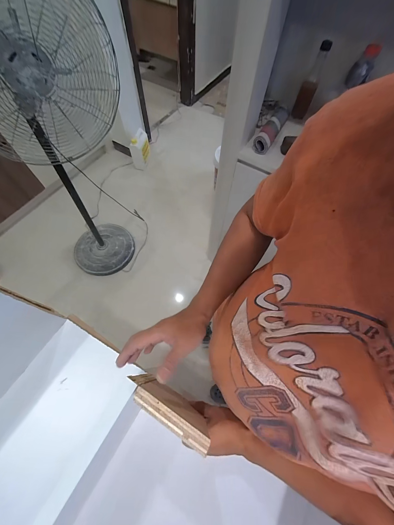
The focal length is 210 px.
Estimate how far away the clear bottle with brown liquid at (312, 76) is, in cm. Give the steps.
Endpoints: (328, 39), (295, 119)
Actual size ≈ 30.2 cm
Apparent size = √((328 − 295)² + (119 − 39)²) = 87 px
Distance from the camera = focal length × actual size / apparent size = 210 × 30.2 / 87 = 72.9 cm
